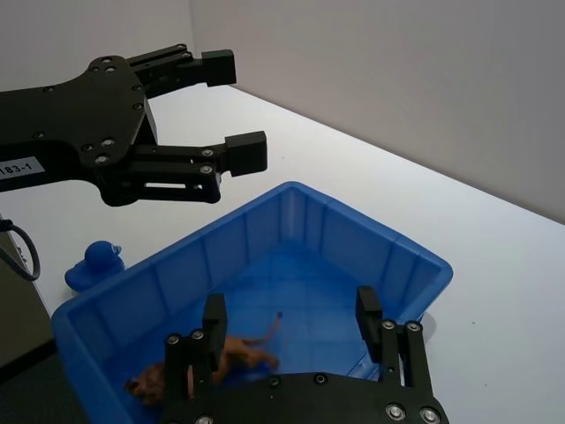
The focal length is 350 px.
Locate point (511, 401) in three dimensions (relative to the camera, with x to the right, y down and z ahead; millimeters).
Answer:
(176, 144, 262)

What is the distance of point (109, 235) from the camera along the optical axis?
16.04 inches

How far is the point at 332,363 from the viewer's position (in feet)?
0.921

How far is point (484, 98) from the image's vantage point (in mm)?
443

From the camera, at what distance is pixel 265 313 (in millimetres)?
317

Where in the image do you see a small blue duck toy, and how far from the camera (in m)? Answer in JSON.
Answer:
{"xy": [95, 263], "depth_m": 0.325}

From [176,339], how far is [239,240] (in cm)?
19.2

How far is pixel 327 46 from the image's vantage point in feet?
1.909

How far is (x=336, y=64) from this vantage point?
1.922ft

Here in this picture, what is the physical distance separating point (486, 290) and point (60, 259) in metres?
0.450

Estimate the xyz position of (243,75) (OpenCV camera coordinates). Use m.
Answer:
(-0.083, -0.306, 0.775)

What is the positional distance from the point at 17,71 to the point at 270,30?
0.469 meters

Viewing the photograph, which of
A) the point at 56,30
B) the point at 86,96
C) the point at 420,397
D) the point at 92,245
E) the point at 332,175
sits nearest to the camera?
the point at 420,397

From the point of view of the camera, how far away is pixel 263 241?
0.365 meters

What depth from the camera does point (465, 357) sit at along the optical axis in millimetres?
289

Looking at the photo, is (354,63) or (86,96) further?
(354,63)

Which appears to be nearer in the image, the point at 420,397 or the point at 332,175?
the point at 420,397

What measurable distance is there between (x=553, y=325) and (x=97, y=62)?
16.33 inches
